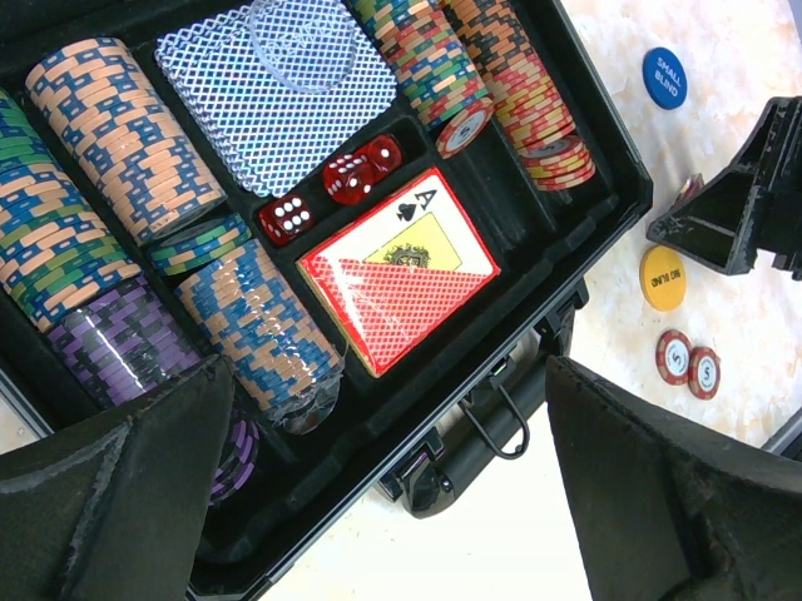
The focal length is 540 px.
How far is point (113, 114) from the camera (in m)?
0.190
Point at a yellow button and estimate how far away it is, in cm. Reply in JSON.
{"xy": [664, 278], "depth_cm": 39.2}
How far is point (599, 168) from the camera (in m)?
0.319
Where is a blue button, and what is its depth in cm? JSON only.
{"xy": [664, 71], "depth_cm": 41.5}
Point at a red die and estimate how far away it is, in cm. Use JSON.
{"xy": [283, 215], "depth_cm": 23.8}
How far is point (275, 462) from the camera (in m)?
0.225
